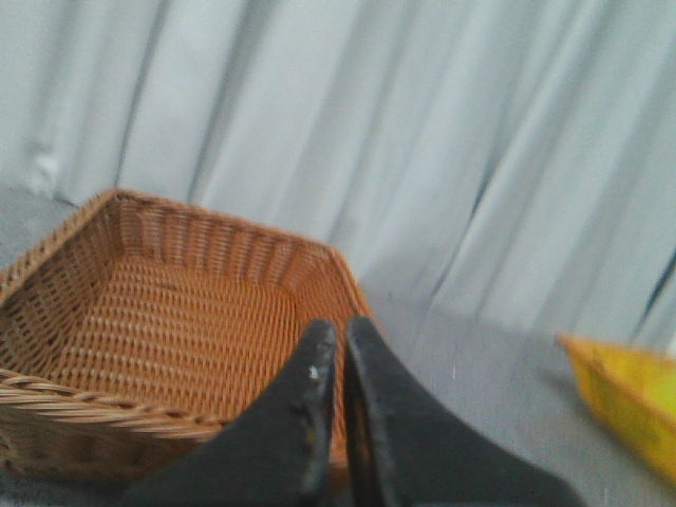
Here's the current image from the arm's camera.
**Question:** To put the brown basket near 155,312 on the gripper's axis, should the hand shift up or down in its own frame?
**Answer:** down

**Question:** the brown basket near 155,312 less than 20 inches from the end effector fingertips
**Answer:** yes

